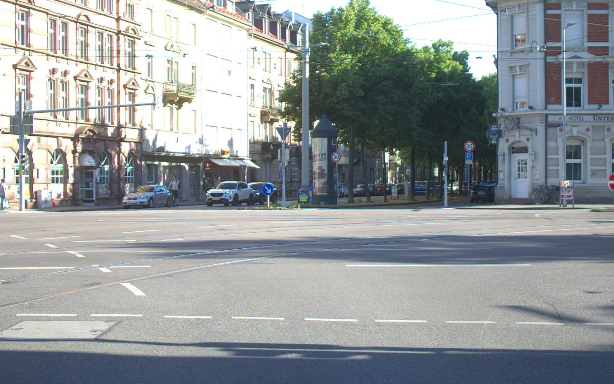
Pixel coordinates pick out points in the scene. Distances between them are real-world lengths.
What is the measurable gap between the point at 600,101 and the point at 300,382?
52.4 m

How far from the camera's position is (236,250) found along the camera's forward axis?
19806 millimetres

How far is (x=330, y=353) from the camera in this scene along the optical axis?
29.4 feet

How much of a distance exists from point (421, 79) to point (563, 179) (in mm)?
14718

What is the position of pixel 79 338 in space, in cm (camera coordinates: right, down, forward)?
(-193, 128, 937)

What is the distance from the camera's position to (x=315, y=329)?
33.9ft

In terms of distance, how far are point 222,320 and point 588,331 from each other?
11.7 ft

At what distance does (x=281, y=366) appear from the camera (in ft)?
27.4

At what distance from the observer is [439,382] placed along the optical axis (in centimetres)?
796

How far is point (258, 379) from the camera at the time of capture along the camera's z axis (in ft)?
25.9

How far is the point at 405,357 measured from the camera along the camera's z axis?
29.3ft

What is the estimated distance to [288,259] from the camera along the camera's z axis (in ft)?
59.2

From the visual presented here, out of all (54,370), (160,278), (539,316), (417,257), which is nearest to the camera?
(54,370)

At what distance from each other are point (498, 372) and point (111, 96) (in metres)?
65.2

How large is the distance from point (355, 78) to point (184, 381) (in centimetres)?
6038

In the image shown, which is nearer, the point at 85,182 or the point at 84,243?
the point at 84,243

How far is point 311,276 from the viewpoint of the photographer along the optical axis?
15282 millimetres

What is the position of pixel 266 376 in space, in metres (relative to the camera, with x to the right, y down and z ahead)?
(-0.28, 1.37, 8.03)

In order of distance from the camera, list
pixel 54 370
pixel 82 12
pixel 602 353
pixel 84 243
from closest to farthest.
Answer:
pixel 54 370, pixel 602 353, pixel 84 243, pixel 82 12

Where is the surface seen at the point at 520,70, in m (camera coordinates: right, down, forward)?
(11.63, -6.27, 59.10)

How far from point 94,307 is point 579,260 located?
9428mm

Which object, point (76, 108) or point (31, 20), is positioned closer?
point (76, 108)

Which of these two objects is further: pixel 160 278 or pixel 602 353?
pixel 160 278
